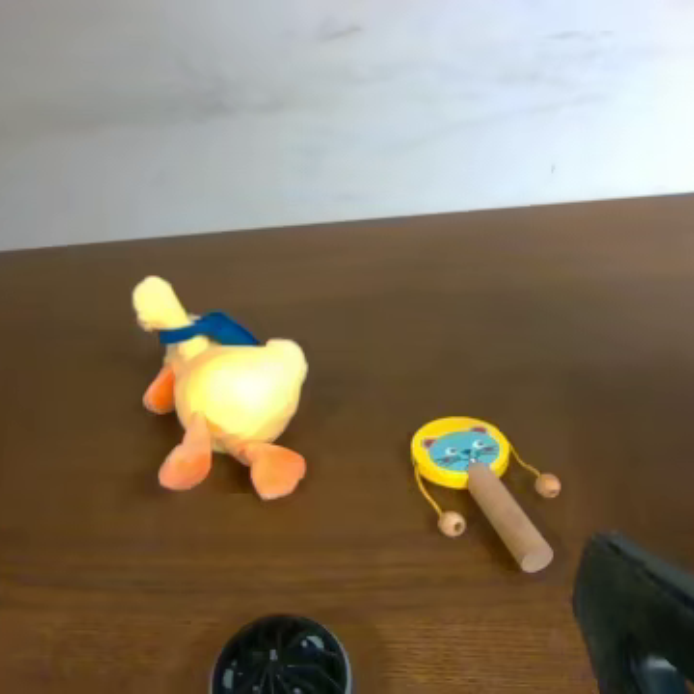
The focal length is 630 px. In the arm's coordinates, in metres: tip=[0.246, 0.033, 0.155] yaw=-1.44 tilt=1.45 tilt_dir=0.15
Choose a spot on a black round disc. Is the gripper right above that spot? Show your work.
Black round disc: at (282, 662)
Where the gripper would land: below the picture
Error right in the picture ≈ -0.020 m
Error up in the picture ≈ 0.069 m
Picture right, in the arm's axes = (cos(yaw), sin(yaw)) = (cos(-1.44), sin(-1.44)) = (0.130, -0.991)
Picture up, in the arm's axes = (-sin(yaw), cos(yaw)) = (0.991, 0.130)
Move = error right · picture right + error up · picture up = -0.020 · (0.130, -0.991) + 0.069 · (0.991, 0.130) = (0.066, 0.029) m
Target = tip + move = (0.246, 0.033) + (0.066, 0.029) = (0.312, 0.062) m
Distance to move = √(0.066² + 0.029²) = 0.072 m
Lined up (within 0.02 m)? 0.072 ≥ 0.02, so no
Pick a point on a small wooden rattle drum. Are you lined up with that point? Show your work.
Small wooden rattle drum: at (477, 480)
Where the gripper would land: below the picture
Error right in the picture ≈ 0.074 m
Error up in the picture ≈ 0.160 m
Picture right, in the arm's axes = (cos(yaw), sin(yaw)) = (cos(-1.44), sin(-1.44)) = (0.130, -0.991)
Picture up, in the arm's axes = (-sin(yaw), cos(yaw)) = (0.991, 0.130)
Move = error right · picture right + error up · picture up = 0.074 · (0.130, -0.991) + 0.160 · (0.991, 0.130) = (0.168, -0.053) m
Target = tip + move = (0.246, 0.033) + (0.168, -0.053) = (0.414, -0.020) m
Distance to move = √(0.168² + (-0.053)²) = 0.176 m
Lined up (within 0.02 m)? 0.176 ≥ 0.02, so no
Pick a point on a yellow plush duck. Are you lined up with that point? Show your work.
Yellow plush duck: at (226, 394)
Where the gripper would land: below the picture
Error right in the picture ≈ -0.048 m
Error up in the picture ≈ 0.204 m
Picture right, in the arm's axes = (cos(yaw), sin(yaw)) = (cos(-1.44), sin(-1.44)) = (0.130, -0.991)
Picture up, in the arm's axes = (-sin(yaw), cos(yaw)) = (0.991, 0.130)
Move = error right · picture right + error up · picture up = -0.048 · (0.130, -0.991) + 0.204 · (0.991, 0.130) = (0.196, 0.074) m
Target = tip + move = (0.246, 0.033) + (0.196, 0.074) = (0.442, 0.107) m
Distance to move = √(0.196² + 0.074²) = 0.210 m
Lined up (within 0.02 m)? 0.210 ≥ 0.02, so no
